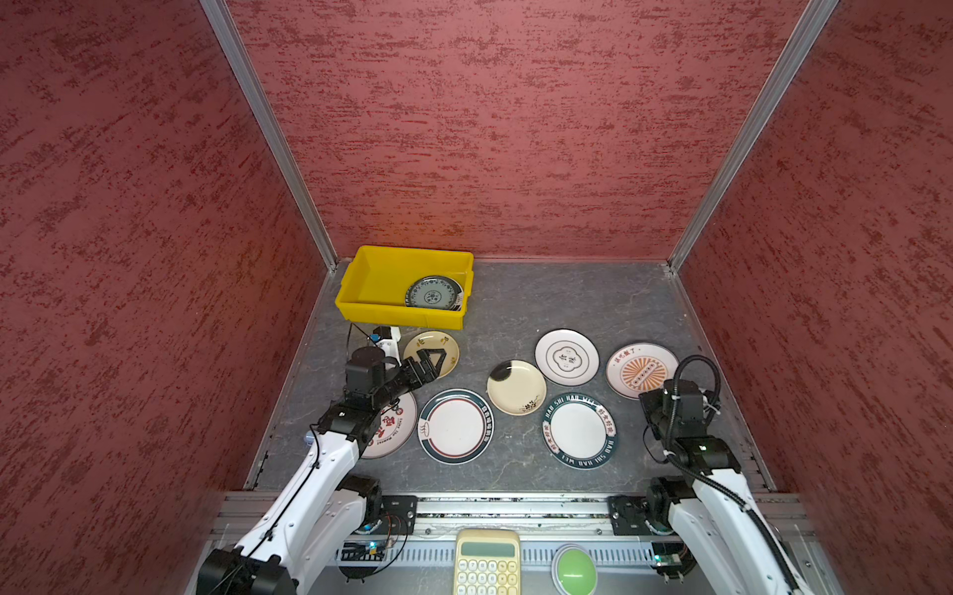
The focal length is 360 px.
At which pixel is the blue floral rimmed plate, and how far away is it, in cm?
(426, 292), 113.8 cm
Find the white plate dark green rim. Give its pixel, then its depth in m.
(456, 305), 1.097 m
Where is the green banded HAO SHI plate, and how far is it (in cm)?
(579, 431), 87.4 cm
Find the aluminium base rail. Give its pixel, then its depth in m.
(539, 526), 0.742 m
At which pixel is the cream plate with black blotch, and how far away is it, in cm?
(514, 387), 93.8 cm
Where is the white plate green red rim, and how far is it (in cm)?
(456, 427), 86.9 cm
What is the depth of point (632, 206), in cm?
111.7
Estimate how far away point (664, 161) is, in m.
1.004
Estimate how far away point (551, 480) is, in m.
0.805
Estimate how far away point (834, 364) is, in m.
0.704
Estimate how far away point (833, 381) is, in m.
0.706
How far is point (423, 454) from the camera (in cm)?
82.5
